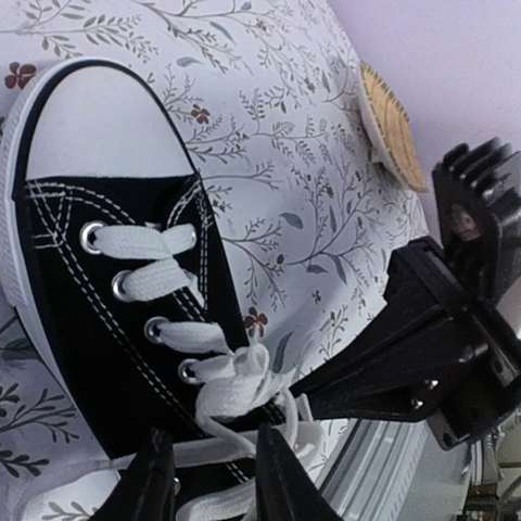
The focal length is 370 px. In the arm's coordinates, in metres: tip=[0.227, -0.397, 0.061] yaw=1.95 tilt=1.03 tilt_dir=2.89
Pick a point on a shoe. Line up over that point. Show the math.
Shoe: at (112, 261)
Going straight down, the gripper lands at: (201, 440)
Offset right in the image ≈ -0.025 m
Offset up in the image ≈ 0.051 m
Image right, in the arm's axes = (cos(yaw), sin(yaw)) = (cos(1.95), sin(1.95)) = (-0.370, 0.929)
Image up, in the arm's axes = (-sin(yaw), cos(yaw)) = (-0.929, -0.370)
Move = offset right × image right + offset up × image up = -0.025 × (-0.370, 0.929) + 0.051 × (-0.929, -0.370) = (-0.038, -0.042) m
Goal = tip + move = (0.227, -0.397) + (-0.038, -0.042) = (0.189, -0.439) m
Distance to move = √((-0.038)² + (-0.042)²) = 0.057 m
Already lined up (within 0.02 m)? 0.057 ≥ 0.02, so no
